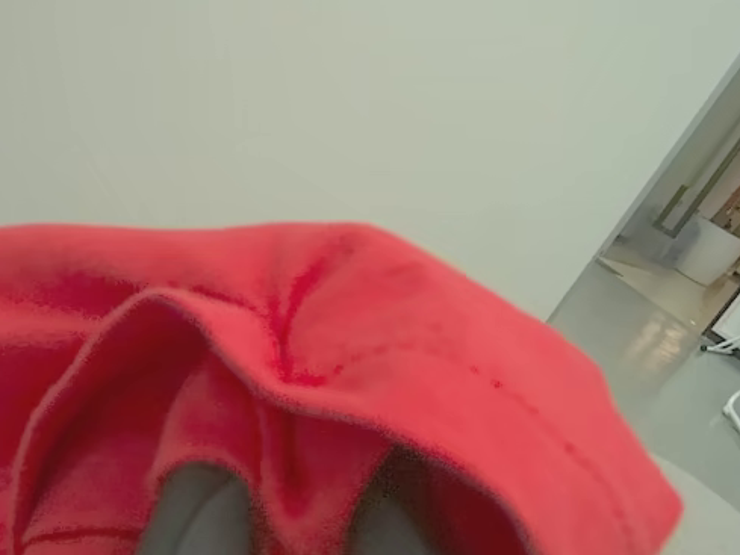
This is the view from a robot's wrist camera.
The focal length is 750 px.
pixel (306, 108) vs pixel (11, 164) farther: Pixel (306, 108)
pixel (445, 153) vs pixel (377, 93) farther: Pixel (445, 153)
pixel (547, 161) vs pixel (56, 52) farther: Pixel (547, 161)
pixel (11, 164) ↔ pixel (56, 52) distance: 8 centimetres
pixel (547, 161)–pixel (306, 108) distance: 35 centimetres
